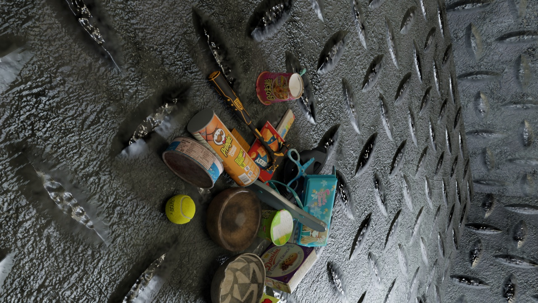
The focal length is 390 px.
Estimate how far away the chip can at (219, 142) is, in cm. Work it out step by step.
Edges: (194, 115), (255, 180)
Real span across the view: about 22.1 cm
Span in pixels = sqrt((255 - 194)^2 + (180 - 115)^2) = 89 px
Depth = focal length * real span / span in pixels = 390 * 22.1 / 89 = 96.8 cm
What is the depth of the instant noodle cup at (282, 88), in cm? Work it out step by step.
Edges: (255, 88), (303, 88)
Real span across the view: about 13.5 cm
Span in pixels = 303 - 255 = 48 px
Depth = focal length * real span / span in pixels = 390 * 13.5 / 48 = 109.7 cm
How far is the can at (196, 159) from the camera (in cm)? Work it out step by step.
Edges: (169, 145), (216, 179)
Real span across the view: about 12.9 cm
Span in pixels = sqrt((216 - 169)^2 + (179 - 145)^2) = 58 px
Depth = focal length * real span / span in pixels = 390 * 12.9 / 58 = 86.7 cm
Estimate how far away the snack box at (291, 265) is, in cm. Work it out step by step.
Edges: (260, 257), (316, 257)
Real span across the view: about 16.1 cm
Span in pixels = 316 - 260 = 56 px
Depth = focal length * real span / span in pixels = 390 * 16.1 / 56 = 112.1 cm
